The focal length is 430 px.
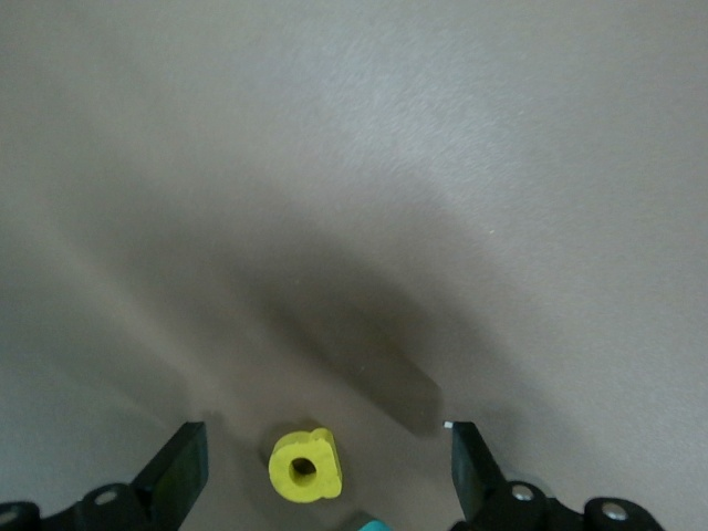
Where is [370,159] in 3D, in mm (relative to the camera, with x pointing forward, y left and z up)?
(142, -4, 36)

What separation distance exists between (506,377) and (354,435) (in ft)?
0.20

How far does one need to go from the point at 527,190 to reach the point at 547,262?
0.03 m

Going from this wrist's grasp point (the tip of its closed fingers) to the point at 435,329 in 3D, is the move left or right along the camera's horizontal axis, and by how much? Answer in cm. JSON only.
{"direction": "right", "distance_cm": 3.8}

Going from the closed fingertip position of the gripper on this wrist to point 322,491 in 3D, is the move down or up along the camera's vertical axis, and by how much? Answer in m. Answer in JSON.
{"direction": "down", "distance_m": 0.021}

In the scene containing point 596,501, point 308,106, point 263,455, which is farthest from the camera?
point 263,455

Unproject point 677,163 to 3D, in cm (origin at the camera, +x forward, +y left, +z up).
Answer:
(13.8, -10.4, 3.5)

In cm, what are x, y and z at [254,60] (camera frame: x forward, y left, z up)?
(13.7, 3.3, 6.8)

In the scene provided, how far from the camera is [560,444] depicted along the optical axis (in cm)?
15.8

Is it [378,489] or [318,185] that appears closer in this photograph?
[318,185]

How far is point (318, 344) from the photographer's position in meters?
0.15

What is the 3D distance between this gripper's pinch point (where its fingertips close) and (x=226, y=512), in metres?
0.05

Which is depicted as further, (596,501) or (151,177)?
(151,177)

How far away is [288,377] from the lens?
0.514 feet

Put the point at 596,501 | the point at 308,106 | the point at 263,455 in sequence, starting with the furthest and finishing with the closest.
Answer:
the point at 263,455
the point at 308,106
the point at 596,501

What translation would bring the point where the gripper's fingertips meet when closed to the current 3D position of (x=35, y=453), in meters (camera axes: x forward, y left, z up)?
(0.001, 0.115, -0.009)

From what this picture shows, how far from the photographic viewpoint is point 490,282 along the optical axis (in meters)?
0.15

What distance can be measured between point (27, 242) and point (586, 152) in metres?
0.19

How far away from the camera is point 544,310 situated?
0.15m

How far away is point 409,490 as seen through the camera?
16.3cm

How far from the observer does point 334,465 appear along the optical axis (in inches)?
6.18

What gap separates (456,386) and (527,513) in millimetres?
59

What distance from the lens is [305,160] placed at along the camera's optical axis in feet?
0.47

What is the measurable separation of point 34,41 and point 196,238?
81mm

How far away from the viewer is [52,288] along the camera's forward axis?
15.3cm

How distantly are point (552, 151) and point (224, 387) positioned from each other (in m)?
0.14
